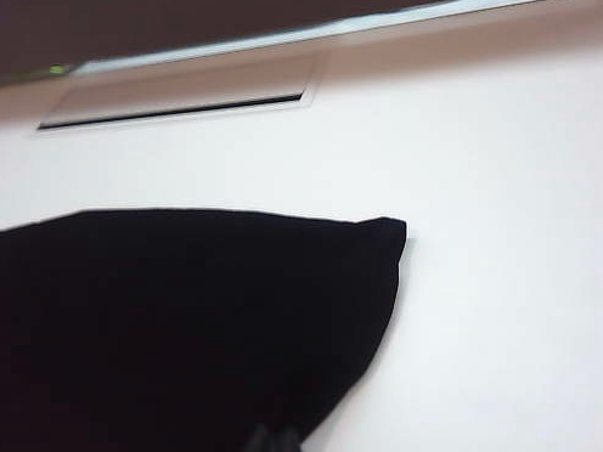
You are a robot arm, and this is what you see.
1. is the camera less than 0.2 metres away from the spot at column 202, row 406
No
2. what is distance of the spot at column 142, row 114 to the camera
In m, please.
0.679
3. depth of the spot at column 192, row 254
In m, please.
0.428
